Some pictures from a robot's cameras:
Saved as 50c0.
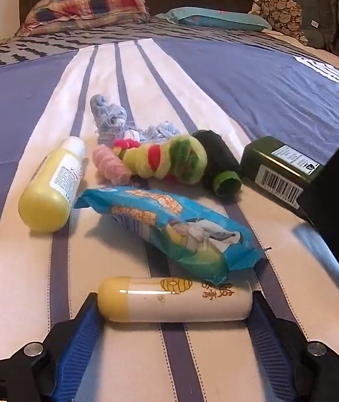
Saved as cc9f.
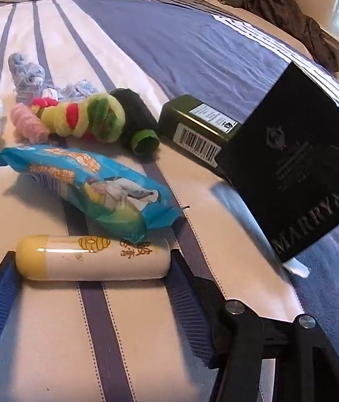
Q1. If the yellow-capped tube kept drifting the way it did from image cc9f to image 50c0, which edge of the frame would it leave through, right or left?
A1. Right.

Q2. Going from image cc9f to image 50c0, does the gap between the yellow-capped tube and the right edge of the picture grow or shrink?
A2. Shrink.

